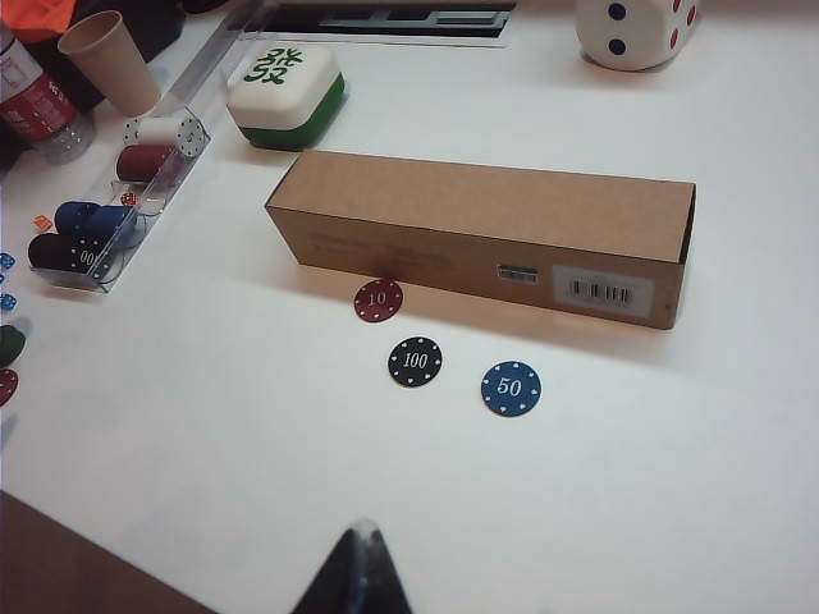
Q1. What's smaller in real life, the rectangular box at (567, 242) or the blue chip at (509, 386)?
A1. the blue chip

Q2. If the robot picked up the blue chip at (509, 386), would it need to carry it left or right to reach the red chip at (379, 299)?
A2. left

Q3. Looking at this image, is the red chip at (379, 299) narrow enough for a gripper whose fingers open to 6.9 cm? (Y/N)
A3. Y

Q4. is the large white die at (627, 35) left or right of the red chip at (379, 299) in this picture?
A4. right

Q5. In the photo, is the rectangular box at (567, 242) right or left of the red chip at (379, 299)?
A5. right

